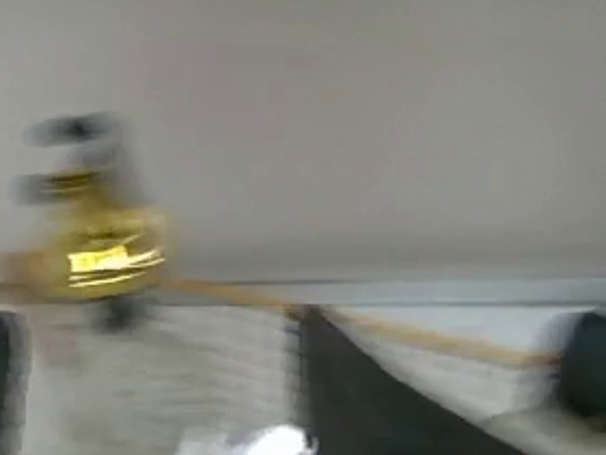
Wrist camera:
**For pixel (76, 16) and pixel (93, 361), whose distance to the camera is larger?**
Pixel (76, 16).

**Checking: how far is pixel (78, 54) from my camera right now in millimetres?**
488 mm.

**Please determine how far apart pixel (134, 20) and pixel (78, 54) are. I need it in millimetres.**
43 mm.

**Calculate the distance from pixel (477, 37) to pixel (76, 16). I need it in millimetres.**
224 mm.

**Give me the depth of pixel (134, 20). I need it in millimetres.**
472 mm.

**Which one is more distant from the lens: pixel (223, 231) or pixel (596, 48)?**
Pixel (223, 231).

